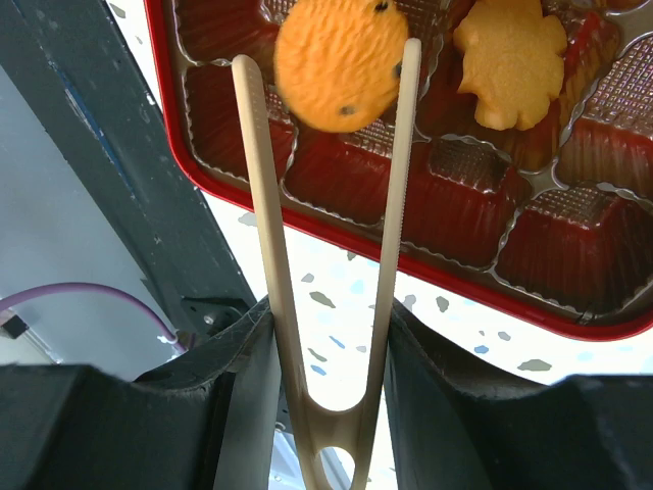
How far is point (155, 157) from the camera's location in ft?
0.840

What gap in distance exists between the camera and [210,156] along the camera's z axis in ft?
0.561

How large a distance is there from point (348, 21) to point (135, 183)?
22.4 cm

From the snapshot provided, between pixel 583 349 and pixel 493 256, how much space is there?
0.116 m

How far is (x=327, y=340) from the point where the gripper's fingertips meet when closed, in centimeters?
17.0

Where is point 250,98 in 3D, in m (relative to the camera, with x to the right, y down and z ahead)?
(-0.024, -0.043, 0.112)

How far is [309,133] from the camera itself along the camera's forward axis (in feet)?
0.546

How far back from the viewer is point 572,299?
14.2 cm

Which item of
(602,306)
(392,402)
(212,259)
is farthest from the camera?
(212,259)

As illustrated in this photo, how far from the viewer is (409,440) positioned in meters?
0.089

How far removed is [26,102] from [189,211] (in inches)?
5.21

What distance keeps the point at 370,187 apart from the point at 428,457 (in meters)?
0.117

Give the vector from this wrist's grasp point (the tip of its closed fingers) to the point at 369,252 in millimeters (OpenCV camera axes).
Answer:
(15, -17, 6)

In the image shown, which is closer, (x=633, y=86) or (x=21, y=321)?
(x=633, y=86)

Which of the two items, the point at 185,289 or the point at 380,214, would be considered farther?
the point at 185,289

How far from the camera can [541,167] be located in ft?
0.375

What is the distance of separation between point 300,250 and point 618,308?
0.173 meters

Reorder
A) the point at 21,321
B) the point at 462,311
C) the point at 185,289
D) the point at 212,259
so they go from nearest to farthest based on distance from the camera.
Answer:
the point at 462,311 < the point at 212,259 < the point at 185,289 < the point at 21,321

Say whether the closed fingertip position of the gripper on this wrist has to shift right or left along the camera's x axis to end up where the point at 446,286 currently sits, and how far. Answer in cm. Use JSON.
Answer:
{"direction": "right", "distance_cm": 4.3}

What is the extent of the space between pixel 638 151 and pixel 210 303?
0.951 feet

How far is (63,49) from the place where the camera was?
227 mm

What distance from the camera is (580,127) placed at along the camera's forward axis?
0.449 feet

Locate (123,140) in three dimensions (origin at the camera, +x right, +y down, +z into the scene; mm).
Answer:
(-135, -71, 256)

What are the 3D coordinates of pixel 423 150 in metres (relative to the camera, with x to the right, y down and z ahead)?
(0.039, -0.044, 0.175)

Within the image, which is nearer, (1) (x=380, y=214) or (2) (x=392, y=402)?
(2) (x=392, y=402)

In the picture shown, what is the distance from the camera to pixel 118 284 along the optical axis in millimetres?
390

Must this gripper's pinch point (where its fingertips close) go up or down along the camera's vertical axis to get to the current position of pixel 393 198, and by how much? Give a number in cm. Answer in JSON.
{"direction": "up", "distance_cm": 3.2}
